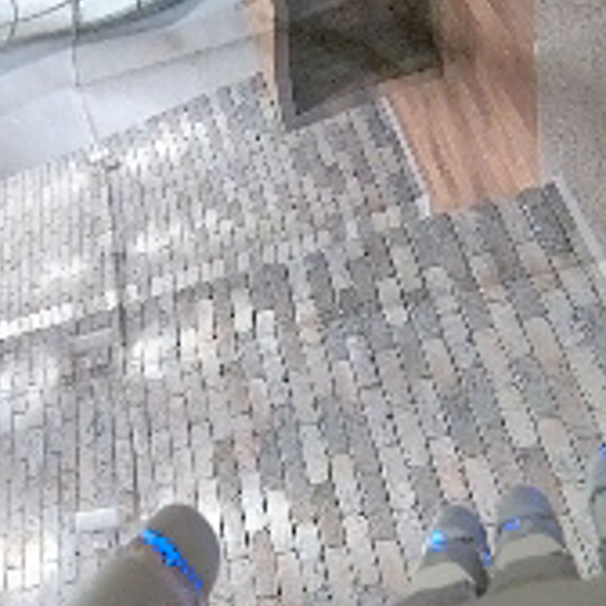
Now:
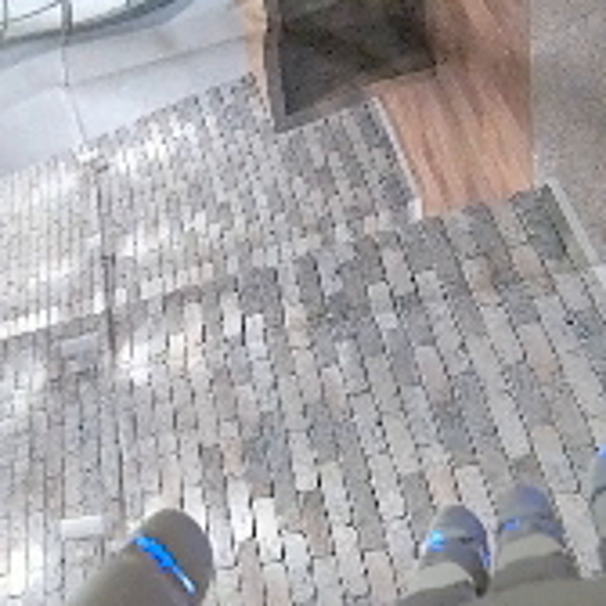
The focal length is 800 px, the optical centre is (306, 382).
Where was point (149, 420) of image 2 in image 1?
[162, 414]
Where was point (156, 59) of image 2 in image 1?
[166, 59]
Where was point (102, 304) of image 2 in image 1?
[114, 301]
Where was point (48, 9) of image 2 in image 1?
[58, 8]
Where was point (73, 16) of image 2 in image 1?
[83, 16]
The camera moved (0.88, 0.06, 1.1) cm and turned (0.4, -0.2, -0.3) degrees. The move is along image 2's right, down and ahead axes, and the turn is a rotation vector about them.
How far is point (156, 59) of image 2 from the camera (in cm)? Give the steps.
Match in image 1: (166, 59)
Lens distortion: small, but non-square pixels can throw off triangulation
Depth by eye ≈ 62.1 cm
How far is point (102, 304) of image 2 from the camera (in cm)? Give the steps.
Match in image 1: (114, 301)
Lens distortion: small, but non-square pixels can throw off triangulation
Depth by eye ≈ 62.4 cm
